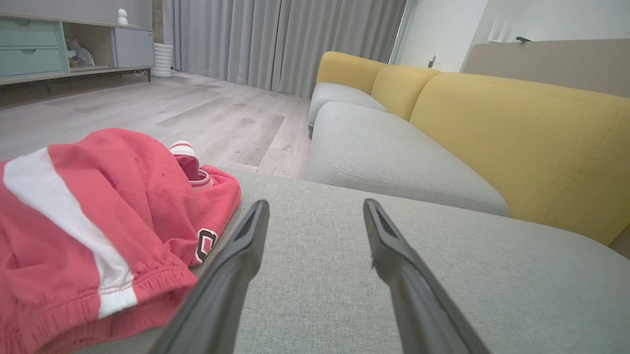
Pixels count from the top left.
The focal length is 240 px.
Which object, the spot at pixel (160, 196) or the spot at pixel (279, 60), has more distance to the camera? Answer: the spot at pixel (279, 60)
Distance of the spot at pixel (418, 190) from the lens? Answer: 63.3cm
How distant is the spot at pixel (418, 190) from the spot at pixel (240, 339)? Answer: 57.1cm
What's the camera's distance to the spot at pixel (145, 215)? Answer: 19.3cm
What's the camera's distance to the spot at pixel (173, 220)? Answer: 21.3cm
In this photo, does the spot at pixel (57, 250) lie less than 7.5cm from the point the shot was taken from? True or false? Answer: false
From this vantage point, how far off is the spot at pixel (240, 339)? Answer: 17.7cm
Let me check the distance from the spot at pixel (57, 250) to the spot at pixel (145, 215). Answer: 5.7cm
